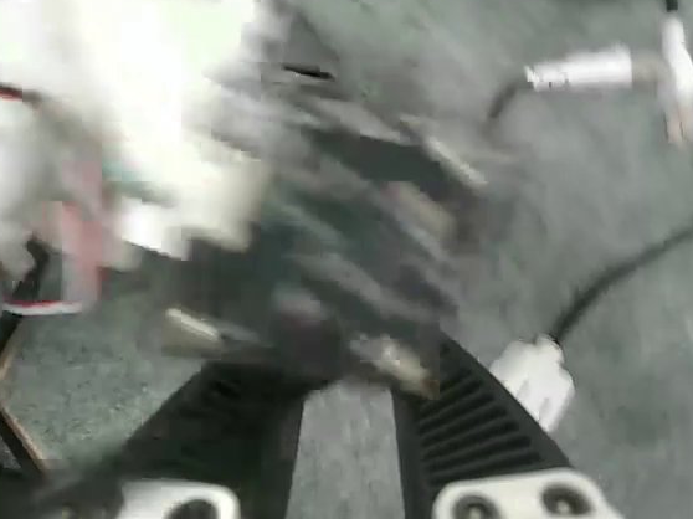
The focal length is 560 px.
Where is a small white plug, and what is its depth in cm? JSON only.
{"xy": [530, 370], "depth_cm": 25.5}
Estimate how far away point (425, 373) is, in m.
0.104
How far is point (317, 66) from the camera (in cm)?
23.7
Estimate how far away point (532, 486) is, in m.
0.075
